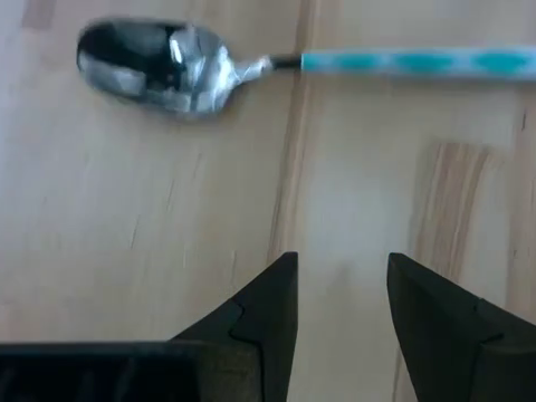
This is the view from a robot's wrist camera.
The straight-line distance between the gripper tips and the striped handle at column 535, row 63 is 129 mm.
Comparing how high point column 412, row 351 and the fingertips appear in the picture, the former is lower.
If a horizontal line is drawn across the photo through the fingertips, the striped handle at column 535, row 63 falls above it.
